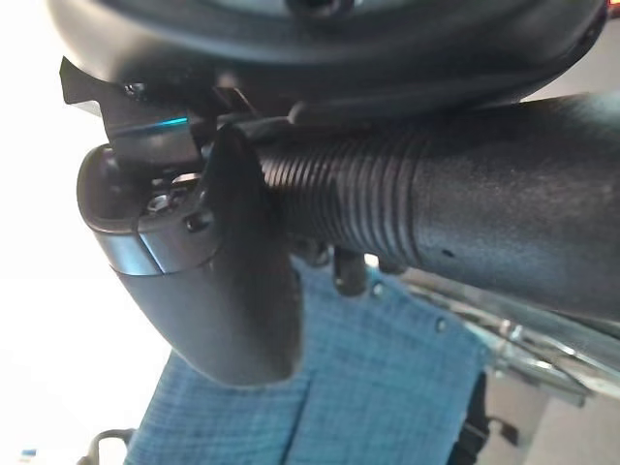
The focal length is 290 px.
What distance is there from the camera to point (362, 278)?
0.432ft

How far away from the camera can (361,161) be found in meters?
0.066

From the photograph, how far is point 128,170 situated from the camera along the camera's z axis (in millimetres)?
61

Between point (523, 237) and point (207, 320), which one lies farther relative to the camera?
point (207, 320)

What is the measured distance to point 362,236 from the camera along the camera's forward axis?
0.071m

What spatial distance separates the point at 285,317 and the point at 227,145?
5.1cm

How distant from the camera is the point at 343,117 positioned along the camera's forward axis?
0.062 metres

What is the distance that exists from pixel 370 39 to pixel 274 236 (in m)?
0.051

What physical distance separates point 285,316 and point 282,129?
5.5 centimetres

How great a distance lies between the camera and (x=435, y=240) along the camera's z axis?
0.188 ft

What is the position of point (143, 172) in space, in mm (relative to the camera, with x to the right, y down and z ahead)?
(-35, -14, 61)

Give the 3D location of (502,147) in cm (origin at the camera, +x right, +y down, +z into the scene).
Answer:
(3.3, -1.6, 5.0)

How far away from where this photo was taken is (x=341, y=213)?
0.072m

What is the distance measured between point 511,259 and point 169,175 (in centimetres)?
6.7

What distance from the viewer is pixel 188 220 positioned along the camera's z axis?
0.057 meters

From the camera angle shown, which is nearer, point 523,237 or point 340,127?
point 523,237

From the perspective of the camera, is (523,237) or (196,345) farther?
(196,345)

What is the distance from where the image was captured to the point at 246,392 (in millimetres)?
160

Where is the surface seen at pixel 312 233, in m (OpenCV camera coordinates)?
(0.001, -0.002, 0.085)

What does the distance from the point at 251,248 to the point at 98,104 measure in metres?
0.041

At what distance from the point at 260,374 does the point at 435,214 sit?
0.231 ft
